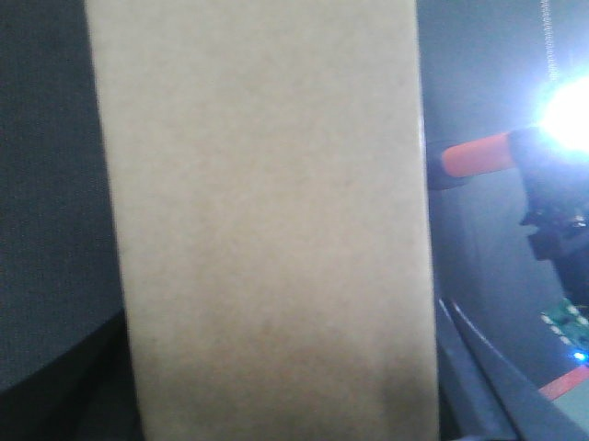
Query: So how far away from us is the point at [270, 351] in this picture (mm)? Digits only.
Result: 80
Query: Note to self: check how much farther the point at [50, 220] is from the camera than the point at [334, 320]. (Unit: mm) Digits only.
Result: 198
Query: Give me the range from the camera to the point at [63, 182]. (Unit: mm) Digits only.
Result: 284
Query: Tell me the distance from the viewpoint to the point at [295, 247]. (Unit: mm) Digits only.
Result: 78
Query: Can you estimate how far the point at [295, 247] is from the point at [334, 320] (mm)? Digits only.
Result: 14
Query: I want to know how far the point at [74, 245] is from the camera. (Unit: mm) Digits only.
Result: 284
